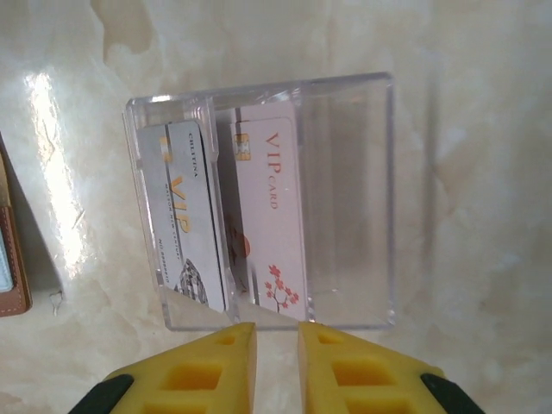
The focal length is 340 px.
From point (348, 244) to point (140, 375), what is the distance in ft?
0.504

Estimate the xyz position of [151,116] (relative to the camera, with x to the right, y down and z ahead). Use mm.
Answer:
(-65, -49, 176)

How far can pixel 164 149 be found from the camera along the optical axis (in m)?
0.155

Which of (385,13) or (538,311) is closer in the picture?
(385,13)

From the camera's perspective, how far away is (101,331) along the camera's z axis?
204 mm

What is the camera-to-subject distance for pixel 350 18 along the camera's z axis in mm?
173

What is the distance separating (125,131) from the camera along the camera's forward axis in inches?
7.03

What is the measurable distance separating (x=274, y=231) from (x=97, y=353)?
14.8 cm

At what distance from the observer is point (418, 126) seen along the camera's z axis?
187 millimetres

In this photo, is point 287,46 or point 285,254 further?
point 287,46

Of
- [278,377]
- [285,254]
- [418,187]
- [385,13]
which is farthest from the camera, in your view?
[278,377]

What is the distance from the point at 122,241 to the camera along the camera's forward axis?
0.192 metres

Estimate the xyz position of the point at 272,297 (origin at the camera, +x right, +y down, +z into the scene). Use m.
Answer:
(-0.001, 0.040, 0.156)

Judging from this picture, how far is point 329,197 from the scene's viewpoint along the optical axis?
7.62 inches

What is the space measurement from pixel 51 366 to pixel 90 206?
10.7cm

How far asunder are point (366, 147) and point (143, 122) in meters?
0.121

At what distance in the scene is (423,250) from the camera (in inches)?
8.07
